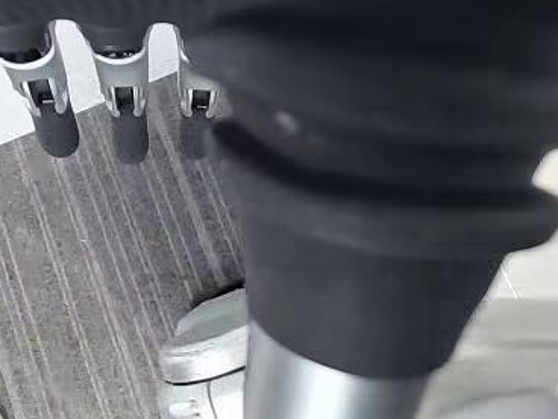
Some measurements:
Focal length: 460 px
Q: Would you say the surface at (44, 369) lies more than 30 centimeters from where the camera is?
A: Yes
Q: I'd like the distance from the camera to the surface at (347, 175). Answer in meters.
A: It's about 0.065 meters away.
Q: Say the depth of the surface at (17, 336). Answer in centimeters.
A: Roughly 56.4 centimeters from the viewpoint.
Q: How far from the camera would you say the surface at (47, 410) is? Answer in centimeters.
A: Looks like 55.8 centimeters.
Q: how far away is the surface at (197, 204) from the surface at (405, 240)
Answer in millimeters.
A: I'd say 539 millimeters.
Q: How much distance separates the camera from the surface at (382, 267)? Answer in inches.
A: It's about 2.7 inches away.
